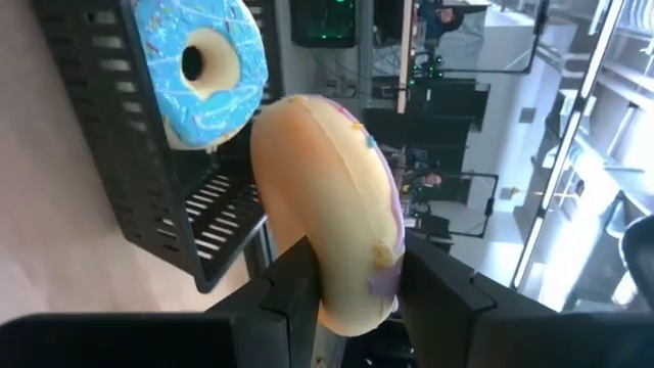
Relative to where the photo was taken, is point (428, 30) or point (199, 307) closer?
point (199, 307)

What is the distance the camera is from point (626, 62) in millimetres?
2793

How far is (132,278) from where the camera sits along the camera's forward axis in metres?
0.180

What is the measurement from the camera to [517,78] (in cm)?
322.7

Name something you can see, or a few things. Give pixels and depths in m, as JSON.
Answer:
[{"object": "rack", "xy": [142, 184], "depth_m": 0.143}, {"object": "yellow donut", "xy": [329, 210], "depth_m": 0.085}]

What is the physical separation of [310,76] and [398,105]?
0.823m

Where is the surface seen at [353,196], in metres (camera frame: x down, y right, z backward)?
(0.002, 0.006, -0.084)

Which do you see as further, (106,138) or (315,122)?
(106,138)

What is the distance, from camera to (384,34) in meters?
2.591

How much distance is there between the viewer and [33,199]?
0.129 meters

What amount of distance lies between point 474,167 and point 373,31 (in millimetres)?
1935

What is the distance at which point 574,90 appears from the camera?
3176mm

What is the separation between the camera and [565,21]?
2972 millimetres

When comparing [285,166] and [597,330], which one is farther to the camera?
[285,166]

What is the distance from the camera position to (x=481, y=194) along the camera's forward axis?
3799 millimetres

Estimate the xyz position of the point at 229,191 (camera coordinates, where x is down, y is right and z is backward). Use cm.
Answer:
(0.3, -6.3, -20.9)

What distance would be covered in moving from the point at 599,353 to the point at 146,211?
6.35 inches

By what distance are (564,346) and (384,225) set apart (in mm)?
50
